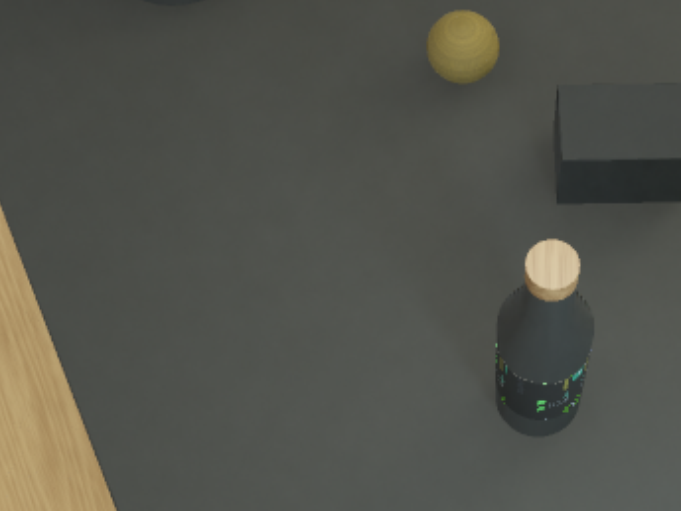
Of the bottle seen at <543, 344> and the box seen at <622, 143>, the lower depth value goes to the bottle.
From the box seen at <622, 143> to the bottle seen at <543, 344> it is 22 cm.
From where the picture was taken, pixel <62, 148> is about 104 cm away.
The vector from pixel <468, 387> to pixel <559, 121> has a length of 20 cm.
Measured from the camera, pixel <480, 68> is 99 cm away.
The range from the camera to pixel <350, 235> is 99 cm.
